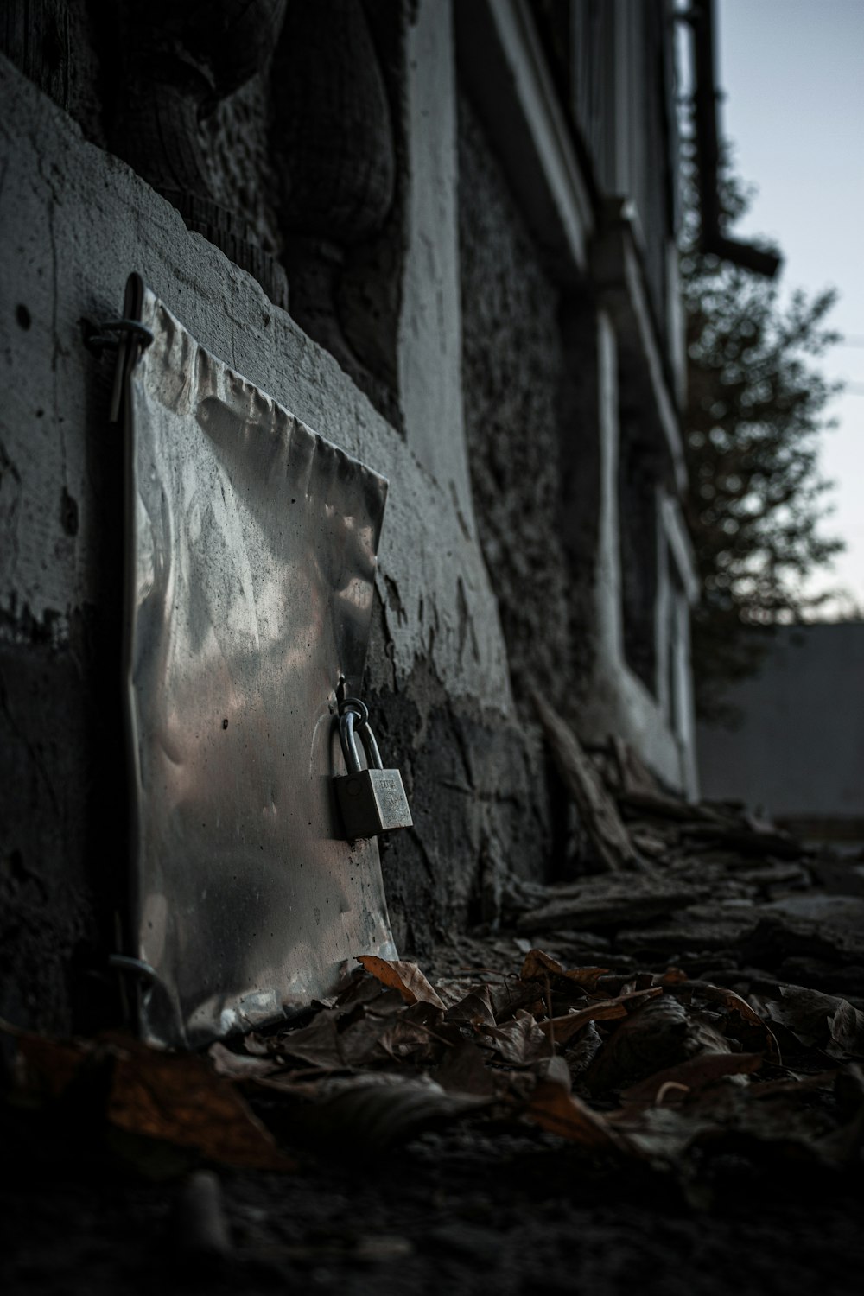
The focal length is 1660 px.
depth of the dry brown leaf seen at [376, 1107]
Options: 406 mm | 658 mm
658 mm
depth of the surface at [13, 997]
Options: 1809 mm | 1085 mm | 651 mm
651 mm
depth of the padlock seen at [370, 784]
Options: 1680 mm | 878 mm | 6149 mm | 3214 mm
878 mm
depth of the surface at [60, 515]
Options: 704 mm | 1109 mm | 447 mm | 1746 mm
704 mm
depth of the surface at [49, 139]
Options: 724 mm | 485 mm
724 mm
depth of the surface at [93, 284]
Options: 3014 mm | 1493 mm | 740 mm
740 mm
